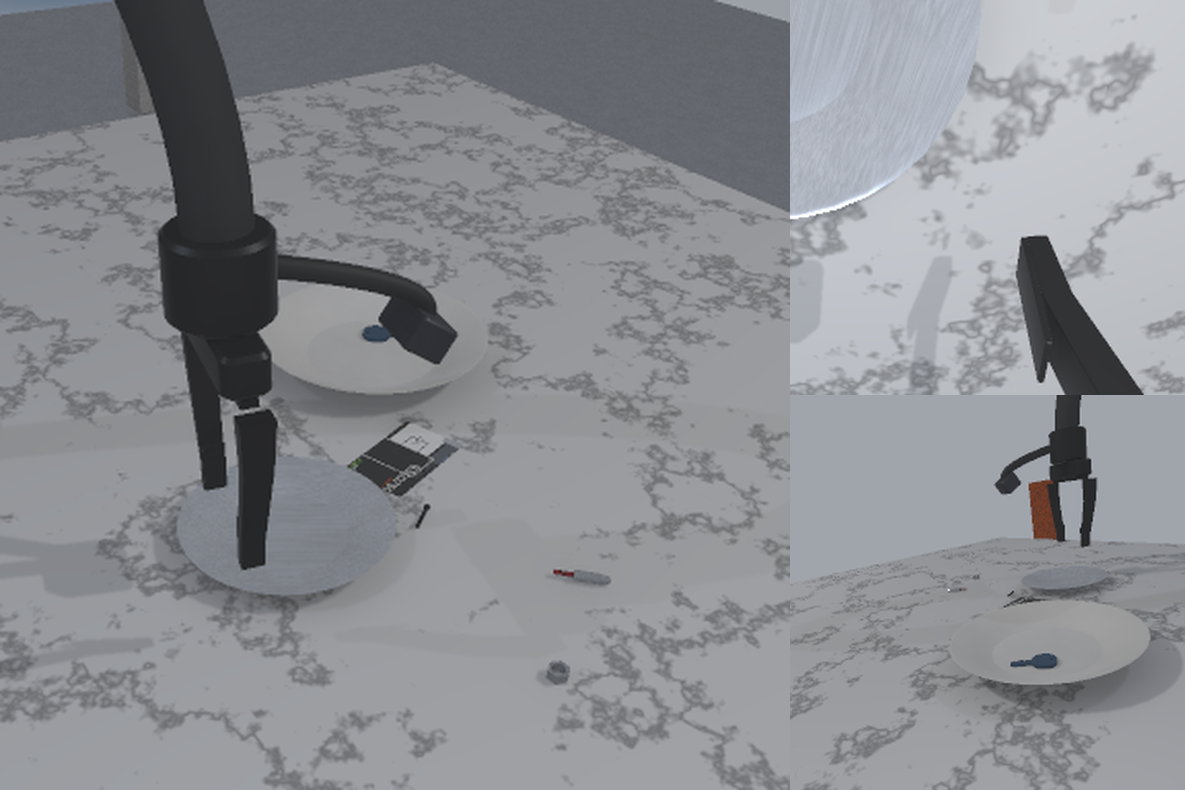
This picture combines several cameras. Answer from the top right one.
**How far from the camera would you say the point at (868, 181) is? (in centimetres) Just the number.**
19.2

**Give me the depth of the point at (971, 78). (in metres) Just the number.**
0.189

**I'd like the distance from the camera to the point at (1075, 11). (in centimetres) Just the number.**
18.0

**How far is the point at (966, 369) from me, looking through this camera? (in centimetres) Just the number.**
29.0

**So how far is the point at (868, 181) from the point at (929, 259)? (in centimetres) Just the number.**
5.9

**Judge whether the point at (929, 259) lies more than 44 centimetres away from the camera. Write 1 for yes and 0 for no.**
0

